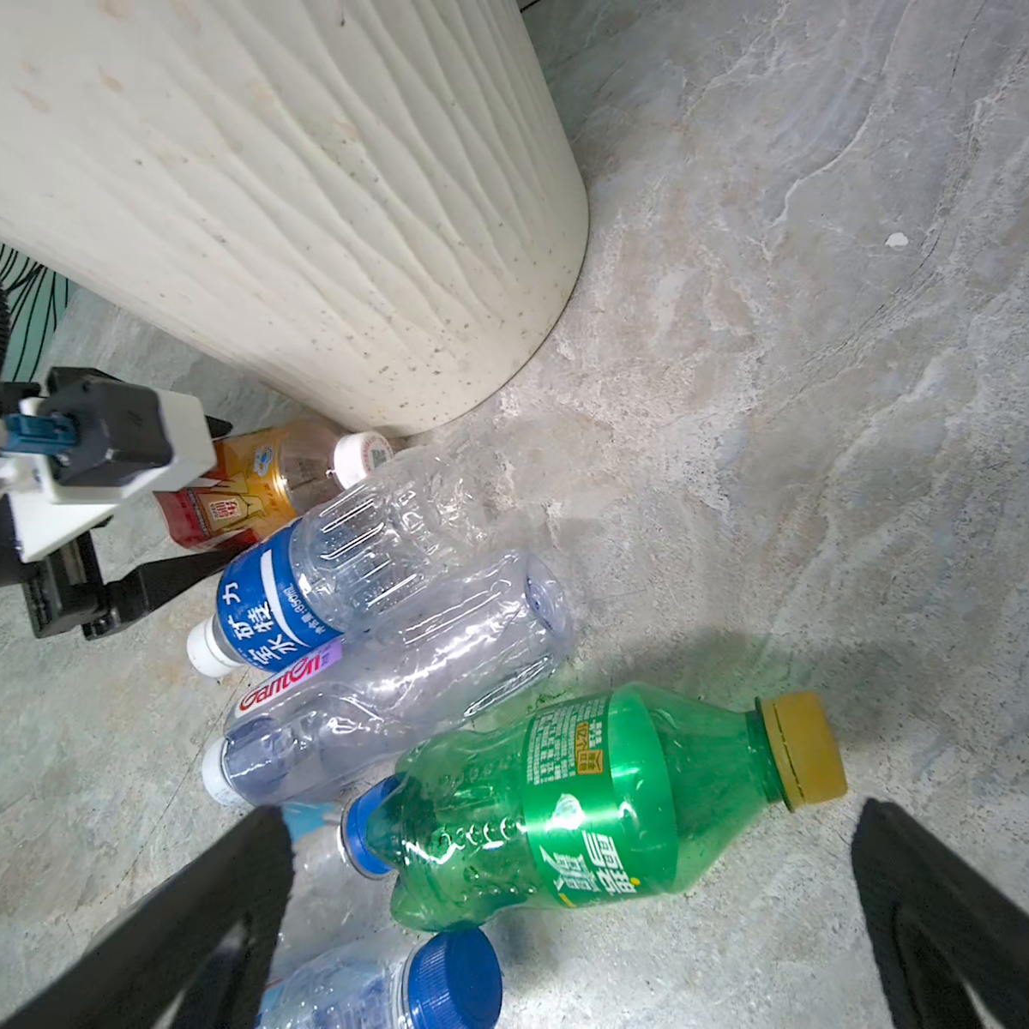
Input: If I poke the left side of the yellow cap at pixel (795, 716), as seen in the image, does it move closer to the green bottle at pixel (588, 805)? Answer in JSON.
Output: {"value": "no"}
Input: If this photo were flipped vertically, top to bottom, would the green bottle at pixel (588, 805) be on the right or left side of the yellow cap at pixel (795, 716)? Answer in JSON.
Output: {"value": "left"}
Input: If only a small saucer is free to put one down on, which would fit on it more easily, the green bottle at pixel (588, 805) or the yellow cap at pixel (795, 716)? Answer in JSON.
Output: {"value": "the yellow cap"}
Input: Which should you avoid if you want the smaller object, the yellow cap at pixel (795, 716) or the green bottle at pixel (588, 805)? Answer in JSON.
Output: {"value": "the green bottle"}
